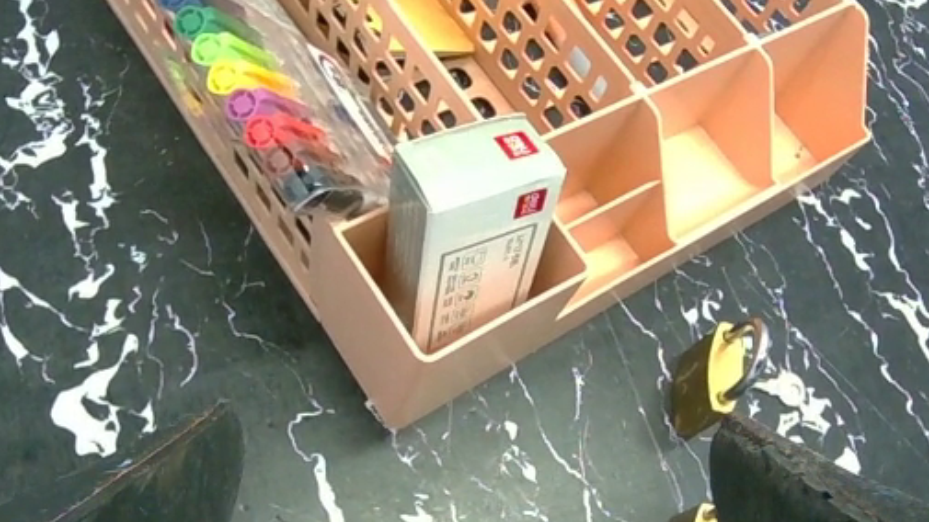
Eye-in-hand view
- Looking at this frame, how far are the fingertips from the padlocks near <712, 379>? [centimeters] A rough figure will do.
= 25
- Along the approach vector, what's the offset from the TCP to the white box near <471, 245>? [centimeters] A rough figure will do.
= 13
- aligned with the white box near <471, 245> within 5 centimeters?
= no
